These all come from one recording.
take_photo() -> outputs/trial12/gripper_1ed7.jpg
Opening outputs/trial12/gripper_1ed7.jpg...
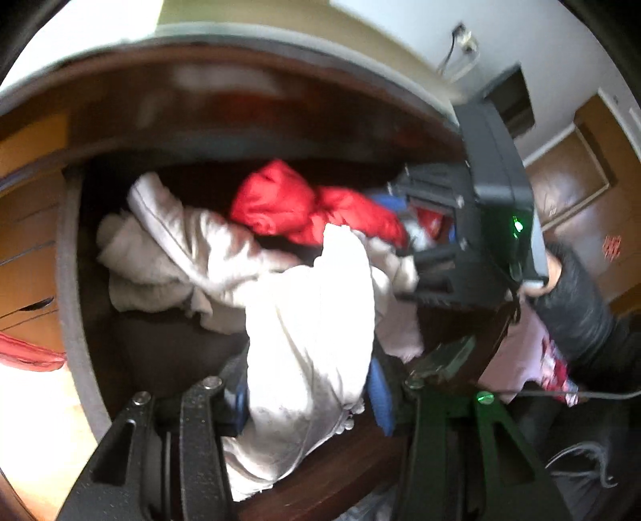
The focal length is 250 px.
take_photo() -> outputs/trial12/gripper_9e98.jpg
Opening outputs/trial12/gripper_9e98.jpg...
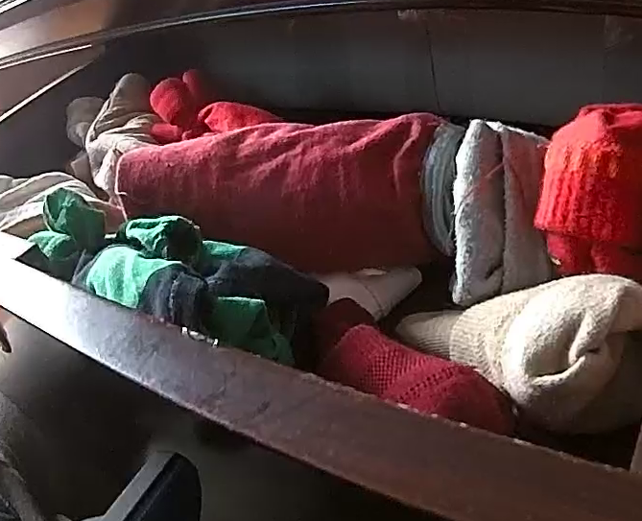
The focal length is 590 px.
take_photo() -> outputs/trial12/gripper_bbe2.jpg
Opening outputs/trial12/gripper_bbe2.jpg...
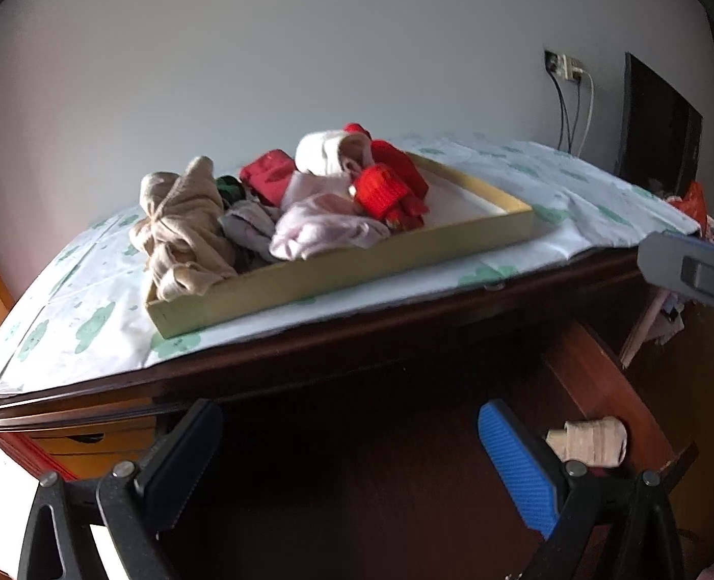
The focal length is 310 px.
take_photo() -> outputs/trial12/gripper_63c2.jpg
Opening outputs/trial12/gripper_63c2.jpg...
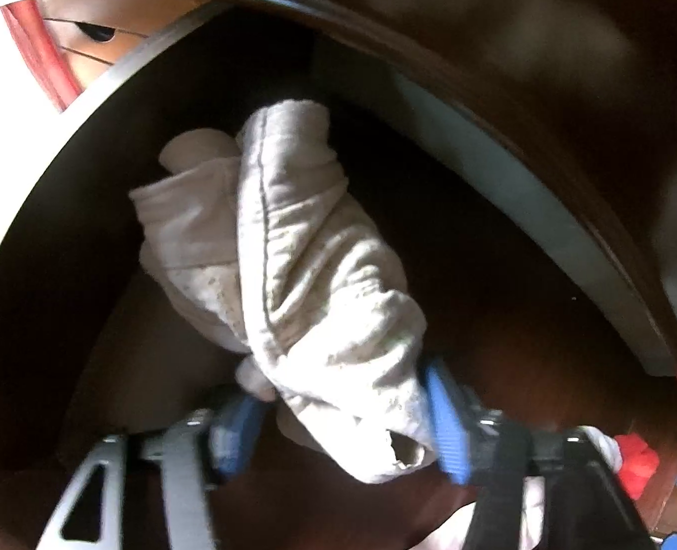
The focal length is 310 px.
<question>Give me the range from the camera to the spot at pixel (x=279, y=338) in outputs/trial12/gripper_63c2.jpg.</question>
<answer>Roughly 76mm.</answer>
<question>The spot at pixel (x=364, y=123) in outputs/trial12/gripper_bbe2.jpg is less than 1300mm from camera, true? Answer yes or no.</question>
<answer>Yes.</answer>
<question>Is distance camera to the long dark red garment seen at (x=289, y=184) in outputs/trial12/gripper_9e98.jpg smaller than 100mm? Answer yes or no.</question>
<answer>No.</answer>
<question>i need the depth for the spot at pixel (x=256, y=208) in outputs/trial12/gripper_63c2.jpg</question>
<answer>Roughly 76mm.</answer>
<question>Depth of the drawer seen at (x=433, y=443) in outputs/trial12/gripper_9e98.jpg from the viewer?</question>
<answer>Roughly 84mm.</answer>
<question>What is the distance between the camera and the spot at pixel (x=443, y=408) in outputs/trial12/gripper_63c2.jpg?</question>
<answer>Roughly 75mm.</answer>
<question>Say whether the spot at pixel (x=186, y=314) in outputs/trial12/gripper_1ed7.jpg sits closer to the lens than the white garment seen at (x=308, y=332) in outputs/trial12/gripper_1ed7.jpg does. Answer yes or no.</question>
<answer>No.</answer>
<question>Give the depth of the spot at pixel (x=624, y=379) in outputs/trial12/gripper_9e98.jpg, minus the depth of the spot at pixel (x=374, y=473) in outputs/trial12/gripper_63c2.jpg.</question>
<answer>73mm.</answer>
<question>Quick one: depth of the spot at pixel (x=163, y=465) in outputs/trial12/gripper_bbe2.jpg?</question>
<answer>Roughly 63mm.</answer>
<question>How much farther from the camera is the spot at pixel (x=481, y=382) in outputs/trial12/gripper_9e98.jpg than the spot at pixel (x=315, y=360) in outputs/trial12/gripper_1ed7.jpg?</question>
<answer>74mm.</answer>
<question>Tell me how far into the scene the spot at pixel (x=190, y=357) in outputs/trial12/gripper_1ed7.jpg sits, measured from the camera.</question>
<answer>Roughly 173mm.</answer>
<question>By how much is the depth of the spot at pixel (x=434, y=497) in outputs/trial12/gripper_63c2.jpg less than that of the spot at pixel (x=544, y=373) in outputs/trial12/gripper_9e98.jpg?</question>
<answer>42mm.</answer>
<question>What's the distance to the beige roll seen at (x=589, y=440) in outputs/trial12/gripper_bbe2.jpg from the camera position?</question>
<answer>Roughly 200mm.</answer>
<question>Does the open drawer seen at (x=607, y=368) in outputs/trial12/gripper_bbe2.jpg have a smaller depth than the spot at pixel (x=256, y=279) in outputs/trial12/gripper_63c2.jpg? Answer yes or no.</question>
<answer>No.</answer>
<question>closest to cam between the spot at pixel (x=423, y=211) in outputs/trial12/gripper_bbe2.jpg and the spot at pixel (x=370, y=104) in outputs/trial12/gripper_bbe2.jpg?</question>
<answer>The spot at pixel (x=423, y=211) in outputs/trial12/gripper_bbe2.jpg.</answer>
